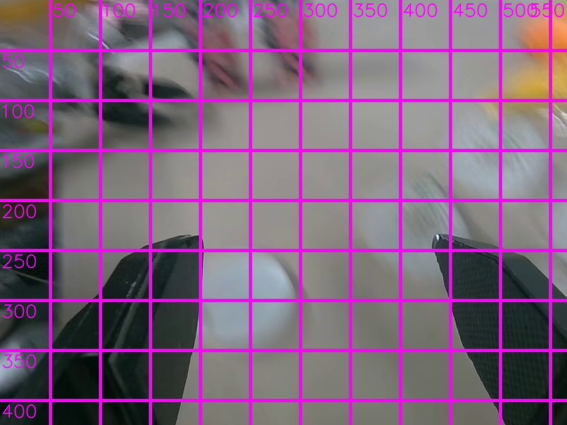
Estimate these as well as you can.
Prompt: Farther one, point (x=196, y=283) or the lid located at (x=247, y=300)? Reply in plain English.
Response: Seen from the camera, of point (x=196, y=283) and the lid located at (x=247, y=300) the further one is the lid located at (x=247, y=300).

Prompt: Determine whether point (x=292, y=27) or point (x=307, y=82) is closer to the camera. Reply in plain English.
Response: From the camera's viewpoint, the closer of point (x=292, y=27) and point (x=307, y=82) is point (x=292, y=27).

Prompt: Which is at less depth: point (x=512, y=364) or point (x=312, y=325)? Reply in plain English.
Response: Out of point (x=512, y=364) and point (x=312, y=325), closest to the camera is point (x=512, y=364).

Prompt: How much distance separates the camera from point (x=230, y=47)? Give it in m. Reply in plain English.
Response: From where the picture was taken, point (x=230, y=47) is about 0.447 metres away.

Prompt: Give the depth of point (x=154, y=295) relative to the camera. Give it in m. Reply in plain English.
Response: Point (x=154, y=295) lies at roughly 0.064 metres from the camera.

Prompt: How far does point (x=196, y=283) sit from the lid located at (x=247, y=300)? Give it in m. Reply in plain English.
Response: Taking depth into account, the lid located at (x=247, y=300) and point (x=196, y=283) are 0.154 metres apart.

